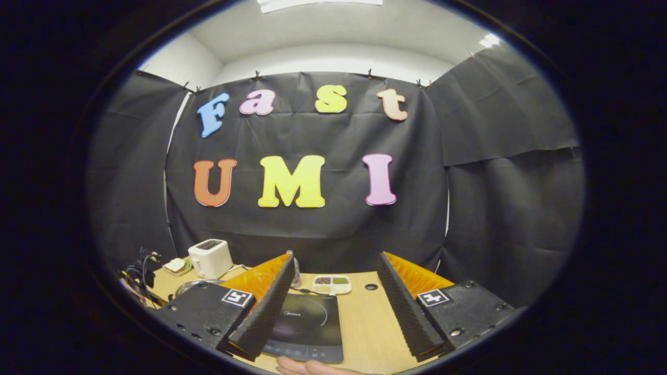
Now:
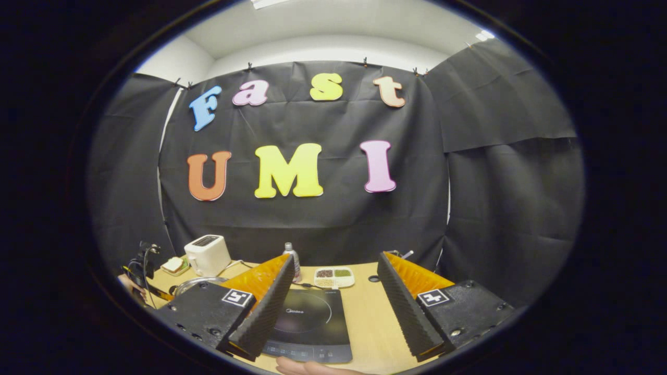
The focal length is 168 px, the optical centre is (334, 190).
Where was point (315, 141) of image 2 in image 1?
[319, 153]
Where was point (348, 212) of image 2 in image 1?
[348, 223]
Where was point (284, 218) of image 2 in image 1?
[286, 227]
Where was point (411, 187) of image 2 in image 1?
[411, 200]
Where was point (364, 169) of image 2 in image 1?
[366, 182]
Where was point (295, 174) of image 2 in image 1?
[298, 185]
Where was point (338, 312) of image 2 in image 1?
[334, 316]
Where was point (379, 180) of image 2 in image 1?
[380, 194]
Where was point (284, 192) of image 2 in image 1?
[287, 203]
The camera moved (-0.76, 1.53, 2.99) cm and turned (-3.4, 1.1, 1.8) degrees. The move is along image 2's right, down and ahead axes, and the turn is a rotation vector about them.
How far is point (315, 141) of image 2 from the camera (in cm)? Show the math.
In image 1: (319, 153)
Lens distortion: too large to triangulate
Depth ≈ 83.7 cm
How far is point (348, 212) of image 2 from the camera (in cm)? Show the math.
In image 1: (348, 223)
Lens distortion: small
Without the rotation = (348, 223) rotated by (3.4, -1.1, -1.8) degrees = (345, 212)
Shift in x = 345 - 348 = -3 px, too small to triangulate
Depth ≈ 82.4 cm
